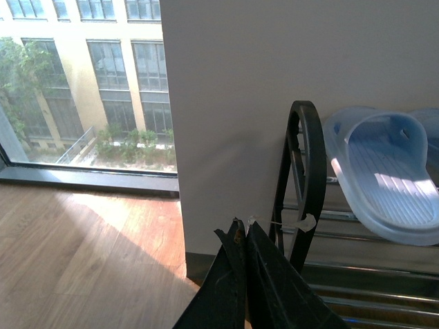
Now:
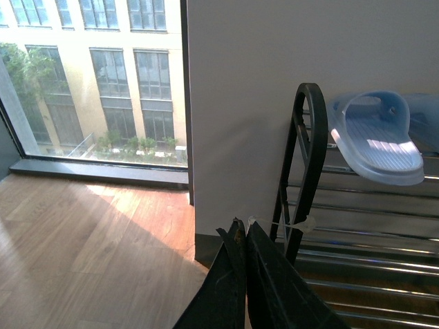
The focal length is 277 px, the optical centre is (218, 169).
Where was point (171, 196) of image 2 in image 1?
[163, 205]
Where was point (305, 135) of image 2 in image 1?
[299, 166]
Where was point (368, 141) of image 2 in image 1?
[376, 176]
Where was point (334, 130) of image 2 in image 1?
[334, 160]
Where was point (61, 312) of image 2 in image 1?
out of view
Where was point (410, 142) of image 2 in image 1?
[428, 181]
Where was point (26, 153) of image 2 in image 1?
[11, 160]
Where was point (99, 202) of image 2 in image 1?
[87, 213]
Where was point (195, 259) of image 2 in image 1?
[187, 276]
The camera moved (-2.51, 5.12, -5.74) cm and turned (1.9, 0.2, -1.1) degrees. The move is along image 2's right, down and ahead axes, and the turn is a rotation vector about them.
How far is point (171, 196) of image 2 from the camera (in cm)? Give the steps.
Match in image 1: (163, 205)
Lens distortion: small
Corrected for the turn = (163, 205) rotated by (-1.9, -0.2, 1.1) degrees = (161, 213)
Shift in y = 213 - 196 = 17 px
Pixels from centre = 213 - 169 = 44 px
Depth = (focal length * move down - pixels from centre * move ahead) / shift = (277 * 5.12 - 44 * (-5.74)) / 17 = (1418.24 - (-252.56)) / 17 = 1670.8 / 17 = 98.3 cm
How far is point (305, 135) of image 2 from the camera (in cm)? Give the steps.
Match in image 1: (299, 166)
Lens distortion: small
Corrected for the turn = (299, 166) rotated by (-1.9, -0.2, 1.1) degrees = (298, 177)
Shift in y = 177 - 135 = 42 px
Pixels from centre = 177 - 169 = 8 px
Depth = (focal length * move down - pixels from centre * move ahead) / shift = (277 * 5.12 - 8 * (-5.74)) / 42 = (1418.24 - (-45.92)) / 42 = 1464.16 / 42 = 34.9 cm
